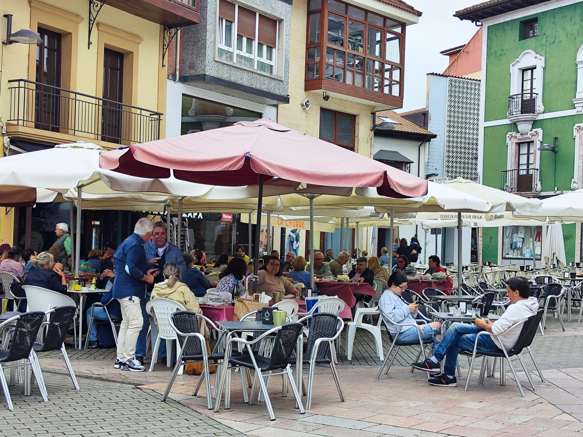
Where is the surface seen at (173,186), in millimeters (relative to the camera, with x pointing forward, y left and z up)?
(11692, 1783, 487)

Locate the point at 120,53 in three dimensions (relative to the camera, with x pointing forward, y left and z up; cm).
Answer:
(2098, 464, 448)

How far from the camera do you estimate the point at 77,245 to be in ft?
38.9

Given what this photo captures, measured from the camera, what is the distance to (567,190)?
112 ft

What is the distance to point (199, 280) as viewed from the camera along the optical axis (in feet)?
35.7

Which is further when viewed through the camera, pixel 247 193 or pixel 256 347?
pixel 247 193

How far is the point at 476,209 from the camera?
43.0ft

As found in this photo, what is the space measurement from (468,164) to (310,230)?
97.3 feet

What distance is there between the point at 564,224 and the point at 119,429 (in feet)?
101

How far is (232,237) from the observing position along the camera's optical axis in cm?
2499

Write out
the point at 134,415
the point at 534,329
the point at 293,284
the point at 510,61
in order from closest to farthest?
the point at 134,415, the point at 534,329, the point at 293,284, the point at 510,61

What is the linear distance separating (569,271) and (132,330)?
16773mm

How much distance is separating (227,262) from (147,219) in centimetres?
779

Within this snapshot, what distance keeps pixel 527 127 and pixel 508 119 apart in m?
1.21

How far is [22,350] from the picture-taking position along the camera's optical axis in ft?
24.2

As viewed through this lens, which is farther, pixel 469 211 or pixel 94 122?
pixel 94 122

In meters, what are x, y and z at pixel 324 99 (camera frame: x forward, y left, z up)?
(27.13, -1.17, 4.16)

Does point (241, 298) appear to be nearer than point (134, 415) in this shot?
No

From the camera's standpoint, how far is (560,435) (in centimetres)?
668

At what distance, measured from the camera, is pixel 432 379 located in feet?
29.7

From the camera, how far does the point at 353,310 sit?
547 inches

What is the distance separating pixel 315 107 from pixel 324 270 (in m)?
11.9

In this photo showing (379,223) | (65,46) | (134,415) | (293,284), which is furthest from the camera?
(379,223)
